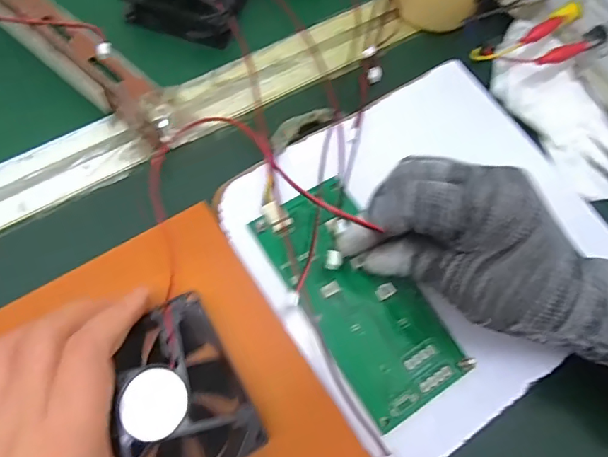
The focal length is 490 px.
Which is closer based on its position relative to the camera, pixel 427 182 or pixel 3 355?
pixel 3 355

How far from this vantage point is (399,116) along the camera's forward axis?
1.213ft

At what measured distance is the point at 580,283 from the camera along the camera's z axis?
0.241 m

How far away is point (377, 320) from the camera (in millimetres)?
283

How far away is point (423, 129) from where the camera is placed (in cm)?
36.9

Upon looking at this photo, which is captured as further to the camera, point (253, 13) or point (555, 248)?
point (253, 13)

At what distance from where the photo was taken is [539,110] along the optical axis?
364 millimetres

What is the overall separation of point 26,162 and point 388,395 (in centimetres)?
25.9

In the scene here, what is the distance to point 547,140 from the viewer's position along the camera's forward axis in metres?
0.363

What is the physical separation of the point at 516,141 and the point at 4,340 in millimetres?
329

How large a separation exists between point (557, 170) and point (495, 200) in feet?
0.499

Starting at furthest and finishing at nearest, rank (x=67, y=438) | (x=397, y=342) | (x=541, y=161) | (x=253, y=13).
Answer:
(x=253, y=13)
(x=541, y=161)
(x=397, y=342)
(x=67, y=438)

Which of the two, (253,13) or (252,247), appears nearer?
(252,247)

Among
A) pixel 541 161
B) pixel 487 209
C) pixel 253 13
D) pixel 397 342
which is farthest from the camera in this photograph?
pixel 253 13

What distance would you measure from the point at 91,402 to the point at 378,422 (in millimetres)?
146

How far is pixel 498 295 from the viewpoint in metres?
0.238

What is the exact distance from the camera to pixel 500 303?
240 mm

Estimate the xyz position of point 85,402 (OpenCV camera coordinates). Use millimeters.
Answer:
(-87, 69, 191)

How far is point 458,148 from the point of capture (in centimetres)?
36.5

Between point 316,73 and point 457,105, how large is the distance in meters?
0.103

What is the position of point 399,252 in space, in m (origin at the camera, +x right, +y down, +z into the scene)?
(0.051, 0.013, 0.274)

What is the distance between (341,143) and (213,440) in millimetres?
189

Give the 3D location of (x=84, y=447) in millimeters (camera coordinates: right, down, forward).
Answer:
(-85, 84, 185)
